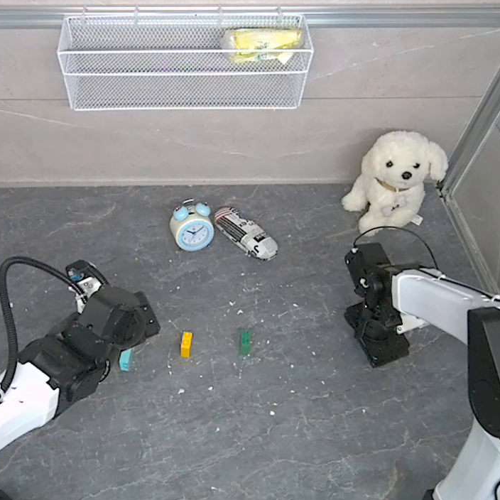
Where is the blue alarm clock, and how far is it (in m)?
(192, 227), 1.068 m
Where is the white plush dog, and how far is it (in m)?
(390, 189), 1.063 m
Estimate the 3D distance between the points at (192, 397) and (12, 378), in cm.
43.5
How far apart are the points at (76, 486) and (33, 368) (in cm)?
35.1
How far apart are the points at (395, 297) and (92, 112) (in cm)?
71.2
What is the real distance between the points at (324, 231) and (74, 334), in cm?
69.0
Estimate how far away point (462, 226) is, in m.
1.221
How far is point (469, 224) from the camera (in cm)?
121.8
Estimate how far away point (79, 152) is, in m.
1.194
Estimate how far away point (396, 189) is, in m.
1.064
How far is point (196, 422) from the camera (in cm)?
88.0
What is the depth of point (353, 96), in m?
1.088
